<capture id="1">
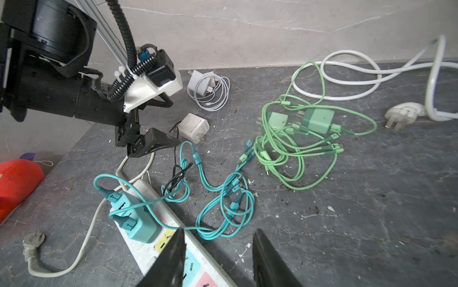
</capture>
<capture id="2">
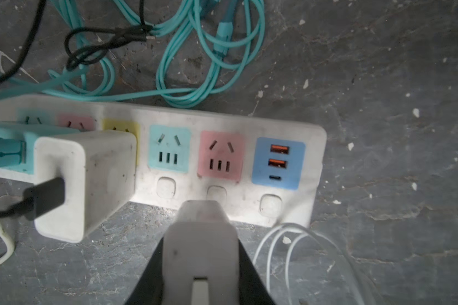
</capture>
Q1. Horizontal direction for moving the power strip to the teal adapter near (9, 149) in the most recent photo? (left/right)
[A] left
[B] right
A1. [A] left

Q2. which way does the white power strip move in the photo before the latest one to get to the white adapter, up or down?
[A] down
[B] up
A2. [B] up

